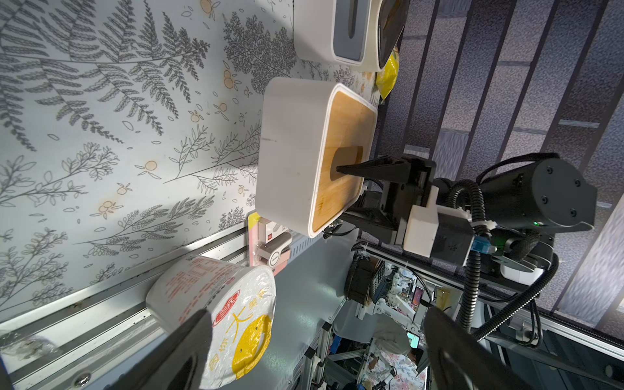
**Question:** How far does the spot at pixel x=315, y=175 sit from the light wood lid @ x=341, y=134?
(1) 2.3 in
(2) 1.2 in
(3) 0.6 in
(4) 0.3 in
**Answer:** 1

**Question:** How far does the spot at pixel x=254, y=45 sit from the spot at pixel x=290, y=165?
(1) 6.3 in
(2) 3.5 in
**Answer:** 1

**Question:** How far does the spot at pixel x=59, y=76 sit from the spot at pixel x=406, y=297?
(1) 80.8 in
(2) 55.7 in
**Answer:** 2

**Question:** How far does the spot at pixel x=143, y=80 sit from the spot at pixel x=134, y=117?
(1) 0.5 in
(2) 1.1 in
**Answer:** 2

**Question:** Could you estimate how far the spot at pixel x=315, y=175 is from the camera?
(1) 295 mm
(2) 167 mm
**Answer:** 2

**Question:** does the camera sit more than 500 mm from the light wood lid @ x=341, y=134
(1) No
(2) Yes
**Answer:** 1

